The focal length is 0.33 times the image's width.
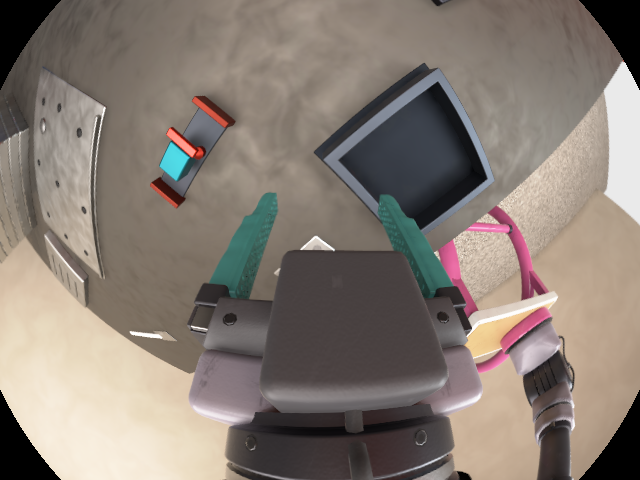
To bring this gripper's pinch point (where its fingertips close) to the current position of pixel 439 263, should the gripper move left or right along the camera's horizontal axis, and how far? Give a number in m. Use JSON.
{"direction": "right", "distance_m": 0.053}

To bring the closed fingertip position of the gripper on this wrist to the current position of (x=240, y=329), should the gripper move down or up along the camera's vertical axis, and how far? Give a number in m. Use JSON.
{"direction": "down", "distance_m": 0.056}

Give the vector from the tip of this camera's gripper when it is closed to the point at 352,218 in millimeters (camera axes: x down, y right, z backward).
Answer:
(-6, 48, -188)

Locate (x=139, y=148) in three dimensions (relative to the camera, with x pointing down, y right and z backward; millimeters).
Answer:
(-166, -327, -262)

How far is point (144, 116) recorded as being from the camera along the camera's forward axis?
0.23 meters

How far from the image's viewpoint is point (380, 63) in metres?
0.21

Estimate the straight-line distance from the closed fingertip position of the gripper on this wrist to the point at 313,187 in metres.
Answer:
0.17

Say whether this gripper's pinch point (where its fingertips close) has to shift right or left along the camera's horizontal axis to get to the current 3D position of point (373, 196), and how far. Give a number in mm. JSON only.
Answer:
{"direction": "right", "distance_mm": 70}

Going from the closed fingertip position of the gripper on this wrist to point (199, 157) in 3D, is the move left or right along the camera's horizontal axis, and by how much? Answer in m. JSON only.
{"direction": "left", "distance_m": 0.154}

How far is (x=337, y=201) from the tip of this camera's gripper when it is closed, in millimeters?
174

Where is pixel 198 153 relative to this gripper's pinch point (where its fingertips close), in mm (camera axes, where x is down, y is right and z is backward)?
(-74, -153, -47)

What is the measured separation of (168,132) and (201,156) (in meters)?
0.06

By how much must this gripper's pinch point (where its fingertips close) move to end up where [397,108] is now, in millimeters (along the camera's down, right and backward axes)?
(-128, 86, -44)

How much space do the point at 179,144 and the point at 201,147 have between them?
0.03 metres

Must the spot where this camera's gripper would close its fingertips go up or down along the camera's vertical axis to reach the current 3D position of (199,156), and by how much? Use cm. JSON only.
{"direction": "up", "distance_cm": 7.1}

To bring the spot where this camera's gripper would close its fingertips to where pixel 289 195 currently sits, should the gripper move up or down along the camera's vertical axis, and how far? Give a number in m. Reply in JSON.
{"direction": "up", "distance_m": 0.041}

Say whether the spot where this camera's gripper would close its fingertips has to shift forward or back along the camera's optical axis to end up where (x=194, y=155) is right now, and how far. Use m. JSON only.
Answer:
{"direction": "forward", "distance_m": 0.044}

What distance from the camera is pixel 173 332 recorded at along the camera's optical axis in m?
0.66

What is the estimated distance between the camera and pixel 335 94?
239 mm
